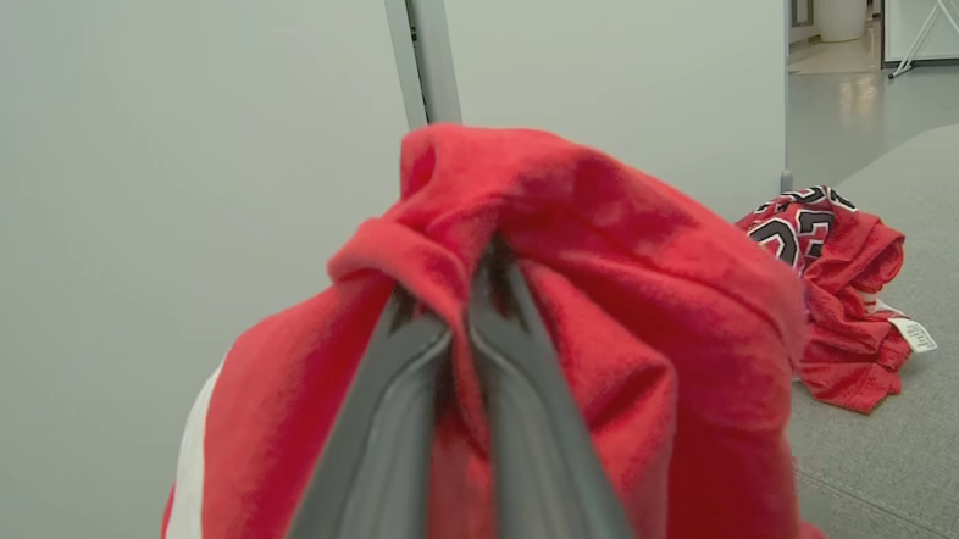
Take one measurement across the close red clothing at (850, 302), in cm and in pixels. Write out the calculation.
Actual size ≈ 16.5 cm
Endpoints: (803, 190), (889, 395)
Size in the image = sqrt((889 - 803)^2 + (395 - 190)^2) = 222 px
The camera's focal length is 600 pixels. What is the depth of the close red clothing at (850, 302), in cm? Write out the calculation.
Depth = focal length * actual size / size in the image = 600 * 16.5 / 222 = 44.6 cm
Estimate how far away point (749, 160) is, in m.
1.269
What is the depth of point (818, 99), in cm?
321.7
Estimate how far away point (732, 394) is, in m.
0.095
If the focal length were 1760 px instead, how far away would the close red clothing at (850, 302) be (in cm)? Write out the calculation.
Depth = focal length * actual size / size in the image = 1760 * 16.5 / 222 = 130.8 cm
